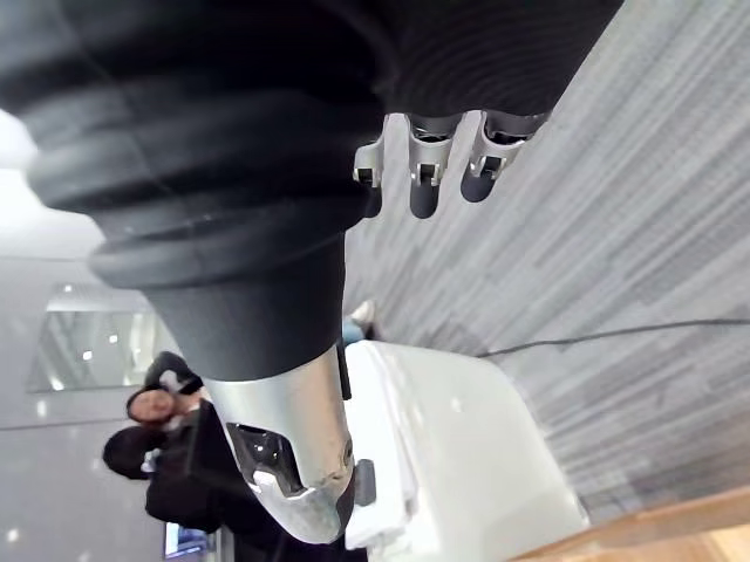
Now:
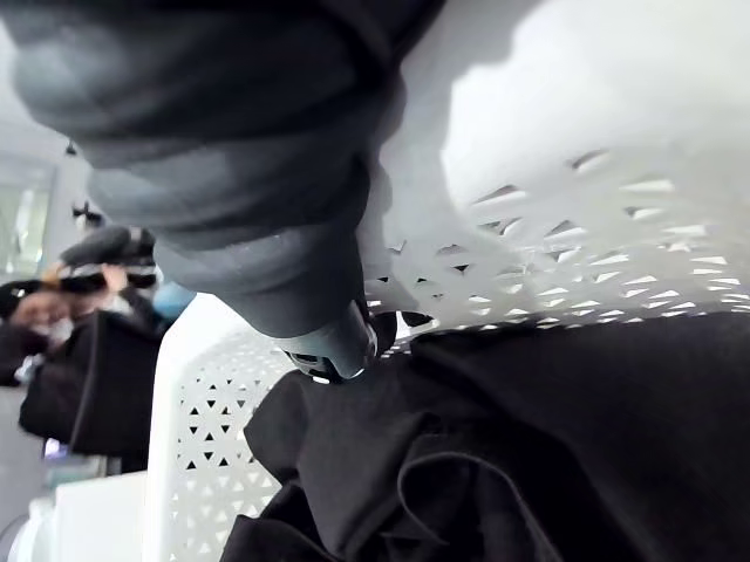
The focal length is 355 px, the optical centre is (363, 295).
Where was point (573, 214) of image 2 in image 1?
out of view
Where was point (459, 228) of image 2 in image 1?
out of view
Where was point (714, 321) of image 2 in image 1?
out of view
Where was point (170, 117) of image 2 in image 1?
on the gripper
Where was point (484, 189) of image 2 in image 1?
out of view
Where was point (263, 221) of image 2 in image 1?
on the gripper
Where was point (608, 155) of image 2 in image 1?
out of view
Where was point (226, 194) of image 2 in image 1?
on the gripper
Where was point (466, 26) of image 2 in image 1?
out of view
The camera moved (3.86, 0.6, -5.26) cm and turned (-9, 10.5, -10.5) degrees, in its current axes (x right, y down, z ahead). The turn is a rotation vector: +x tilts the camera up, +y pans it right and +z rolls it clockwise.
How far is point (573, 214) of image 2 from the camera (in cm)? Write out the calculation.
Same point in image 1: out of view, so can't triangulate
Depth: about 7.2 cm
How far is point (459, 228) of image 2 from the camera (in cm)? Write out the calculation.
Same point in image 1: out of view, so can't triangulate
Depth: about 7.7 cm
